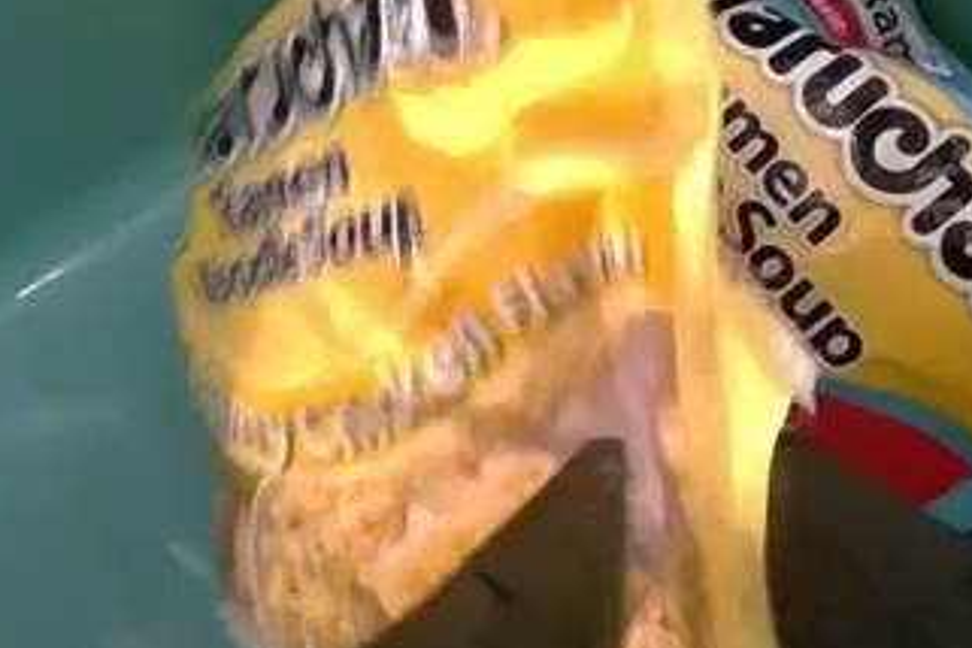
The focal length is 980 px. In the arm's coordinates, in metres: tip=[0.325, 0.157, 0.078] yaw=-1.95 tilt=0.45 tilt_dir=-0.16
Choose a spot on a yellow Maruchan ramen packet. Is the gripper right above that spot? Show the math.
Yellow Maruchan ramen packet: at (449, 204)
Spot straight below the gripper: (695, 474)
Gap right in the image ≈ -0.033 m
Gap up in the image ≈ 0.034 m
Image right, in the arm's axes = (cos(yaw), sin(yaw)) = (cos(-1.95), sin(-1.95)) = (-0.370, -0.929)
Image up, in the arm's axes = (-sin(yaw), cos(yaw)) = (0.929, -0.370)
Move = gap right · image right + gap up · image up = -0.033 · (-0.370, -0.929) + 0.034 · (0.929, -0.370) = (0.044, 0.018) m
New position = tip + move = (0.325, 0.157) + (0.044, 0.018) = (0.369, 0.175) m
Length of the move = √(0.044² + 0.018²) = 0.048 m
Lined up (within 0.02 m)? 0.048 ≥ 0.02, so no
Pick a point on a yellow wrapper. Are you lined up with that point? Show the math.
Yellow wrapper: at (694, 398)
Spot straight below the gripper: (695, 474)
Gap right in the image ≈ 0.000 m
Gap up in the image ≈ 0.009 m
Image right, in the arm's axes = (cos(yaw), sin(yaw)) = (cos(-1.95), sin(-1.95)) = (-0.370, -0.929)
Image up, in the arm's axes = (-sin(yaw), cos(yaw)) = (0.929, -0.370)
Move = gap right · image right + gap up · image up = 0.000 · (-0.370, -0.929) + 0.009 · (0.929, -0.370) = (0.008, -0.003) m
New position = tip + move = (0.325, 0.157) + (0.008, -0.003) = (0.333, 0.154) m
Length of the move = √(0.008² + (-0.003)²) = 0.009 m
Lined up (within 0.02 m)? 0.009 < 0.02, so yes
